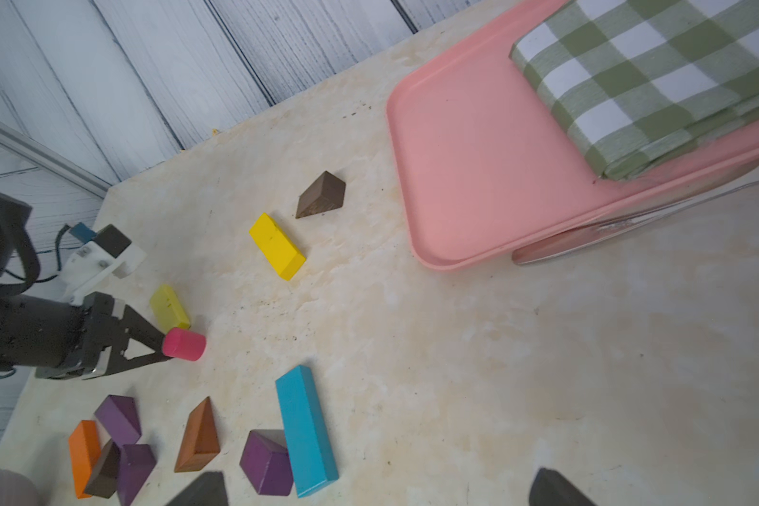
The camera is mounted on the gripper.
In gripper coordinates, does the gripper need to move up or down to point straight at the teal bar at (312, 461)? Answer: Down.
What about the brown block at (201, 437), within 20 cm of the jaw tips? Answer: No.
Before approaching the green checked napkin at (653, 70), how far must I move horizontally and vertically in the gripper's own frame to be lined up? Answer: 17.5 cm to the right, 11.6 cm up.
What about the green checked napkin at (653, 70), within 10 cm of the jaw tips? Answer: No.
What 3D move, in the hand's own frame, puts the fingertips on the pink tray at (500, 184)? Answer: 9.1 cm to the right, 4.8 cm up, 19.9 cm forward.
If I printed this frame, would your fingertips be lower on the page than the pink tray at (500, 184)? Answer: Yes.
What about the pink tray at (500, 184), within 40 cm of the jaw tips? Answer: Yes.
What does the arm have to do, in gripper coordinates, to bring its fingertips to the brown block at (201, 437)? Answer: 17.1 cm to the left, 15.8 cm down, 15.0 cm forward.
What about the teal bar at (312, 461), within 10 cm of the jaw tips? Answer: No.
